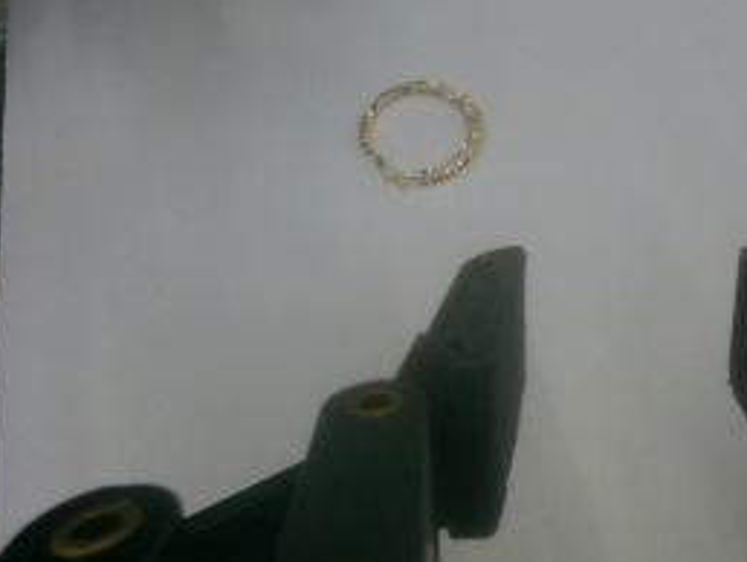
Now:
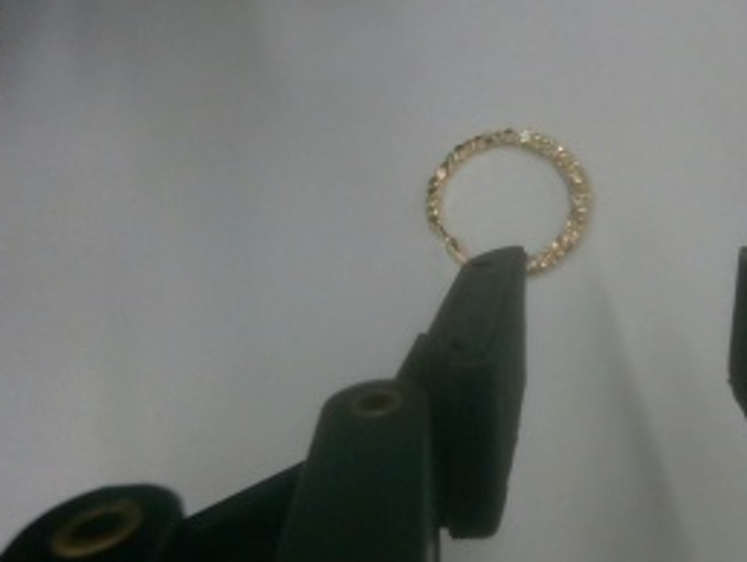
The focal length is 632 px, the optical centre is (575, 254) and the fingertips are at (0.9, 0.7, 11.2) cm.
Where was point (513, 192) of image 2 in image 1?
[426, 126]
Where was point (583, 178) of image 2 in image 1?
[476, 113]
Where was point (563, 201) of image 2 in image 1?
[462, 131]
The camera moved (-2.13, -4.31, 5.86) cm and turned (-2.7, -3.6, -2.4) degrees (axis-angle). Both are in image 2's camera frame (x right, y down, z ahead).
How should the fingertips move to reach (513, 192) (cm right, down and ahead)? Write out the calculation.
Match in image 1: (426, 126)
Lens distortion: small
Corrected for the turn = (426, 126) rotated by (2.7, 3.6, 2.4) degrees = (472, 91)
Disparity in y = 91 - 192 = -101 px
Pixels from centre = 91 - 254 = -163 px
Depth = (focal length * move down - pixels from centre * move ahead) / disparity = (632 * (-4.31) - (-163) * 5.86) / (-101) = (-2723.92 - (-955.18)) / (-101) = -1768.74 / (-101) = 17.5 cm
Right of the camera = (x - centre x) * depth / focal length = (513 - 575) * 17.5 / 632 = -1.7 cm
Down from the camera = (y - centre y) * depth / focal length = (192 - 254) * 17.5 / 632 = -1.7 cm
Offset = (right, down, depth) - fingertips = (-1.7, -1.7, 17.5) - (0.9, 0.7, 11.2) = (-2.6, -2.4, 6.3) cm
Between the fingers? no
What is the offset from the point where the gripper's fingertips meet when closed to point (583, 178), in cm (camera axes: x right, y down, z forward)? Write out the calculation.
Match in image 1: (476, 113)
Lens distortion: small
Corrected for the turn = (476, 113) rotated by (2.7, 3.6, 2.4) degrees = (522, 79)
Disparity in y = 79 - 178 = -99 px
Pixels from centre = 79 - 254 = -175 px
Depth = (focal length * move down - pixels from centre * move ahead) / disparity = (632 * (-4.31) - (-175) * 5.86) / (-99) = (-2723.92 - (-1025.5)) / (-99) = -1698.42 / (-99) = 17.2 cm
Right of the camera = (x - centre x) * depth / focal length = (583 - 575) * 17.2 / 632 = 0.2 cm
Down from the camera = (y - centre y) * depth / focal length = (178 - 254) * 17.2 / 632 = -2.1 cm
Offset = (right, down, depth) - fingertips = (0.2, -2.1, 17.2) - (0.9, 0.7, 11.2) = (-0.7, -2.8, 6.0) cm
Between the fingers? no
